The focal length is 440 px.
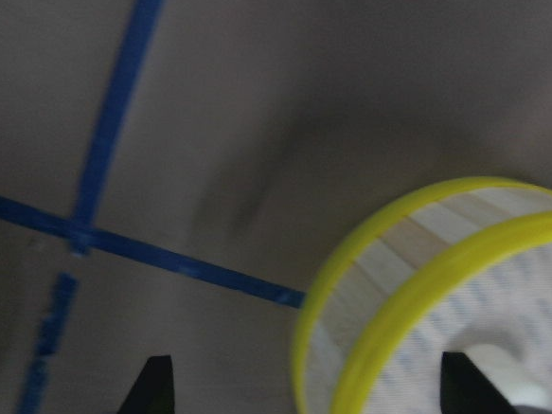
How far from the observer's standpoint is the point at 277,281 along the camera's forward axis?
22.9 centimetres

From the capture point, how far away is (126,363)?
223 mm

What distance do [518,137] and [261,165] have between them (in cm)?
14.2

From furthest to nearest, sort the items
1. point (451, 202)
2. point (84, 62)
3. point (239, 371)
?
point (239, 371)
point (451, 202)
point (84, 62)

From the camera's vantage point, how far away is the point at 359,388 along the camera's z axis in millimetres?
182

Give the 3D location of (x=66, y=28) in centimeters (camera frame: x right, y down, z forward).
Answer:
(-8.0, -6.8, 16.7)

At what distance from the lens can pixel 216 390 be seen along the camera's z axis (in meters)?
0.243

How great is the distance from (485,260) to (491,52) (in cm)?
10.8

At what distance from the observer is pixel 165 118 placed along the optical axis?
0.188 meters

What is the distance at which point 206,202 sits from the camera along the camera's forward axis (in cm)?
20.5

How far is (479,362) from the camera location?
0.253 m

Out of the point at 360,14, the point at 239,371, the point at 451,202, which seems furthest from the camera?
the point at 239,371

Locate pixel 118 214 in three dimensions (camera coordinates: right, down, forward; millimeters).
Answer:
(-71, 3, 197)

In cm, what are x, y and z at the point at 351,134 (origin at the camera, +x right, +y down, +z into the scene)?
(3.7, -3.5, 21.3)

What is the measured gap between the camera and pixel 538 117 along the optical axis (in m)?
0.239

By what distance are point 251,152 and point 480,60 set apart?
123 mm

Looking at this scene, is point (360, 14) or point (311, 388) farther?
point (311, 388)

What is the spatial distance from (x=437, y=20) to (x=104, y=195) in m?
0.172

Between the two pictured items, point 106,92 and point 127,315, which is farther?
point 127,315

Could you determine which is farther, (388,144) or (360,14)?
(388,144)

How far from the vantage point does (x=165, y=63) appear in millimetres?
181

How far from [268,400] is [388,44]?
7.92 inches

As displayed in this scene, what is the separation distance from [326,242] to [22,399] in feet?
0.562
